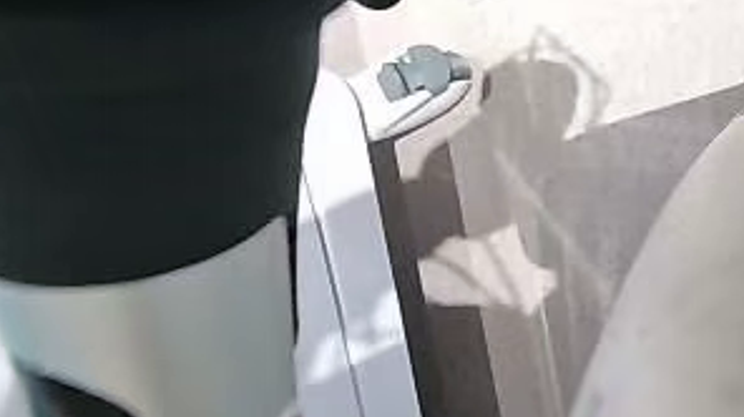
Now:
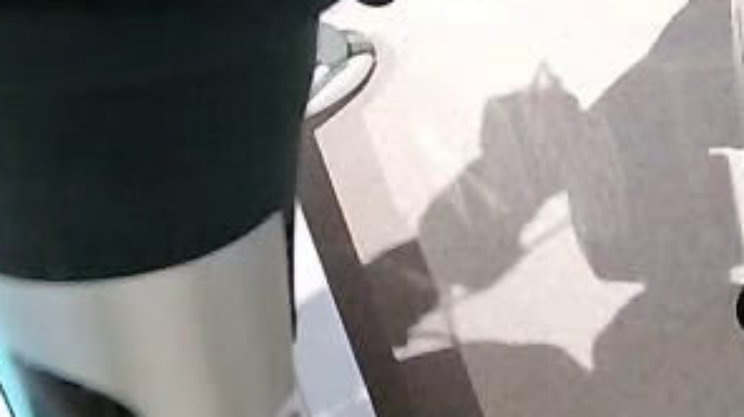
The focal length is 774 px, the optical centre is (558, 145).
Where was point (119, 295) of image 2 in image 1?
on the gripper
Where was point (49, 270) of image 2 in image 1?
on the gripper
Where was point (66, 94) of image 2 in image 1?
on the gripper
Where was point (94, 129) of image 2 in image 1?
on the gripper
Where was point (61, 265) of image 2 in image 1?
on the gripper
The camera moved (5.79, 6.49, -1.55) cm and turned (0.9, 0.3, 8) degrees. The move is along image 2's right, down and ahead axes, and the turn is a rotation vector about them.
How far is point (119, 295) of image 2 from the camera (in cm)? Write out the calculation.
Match in image 1: it moves with the camera, so can't triangulate
Depth ≈ 5.9 cm
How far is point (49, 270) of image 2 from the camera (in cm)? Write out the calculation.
Match in image 1: it moves with the camera, so can't triangulate
Depth ≈ 5.7 cm
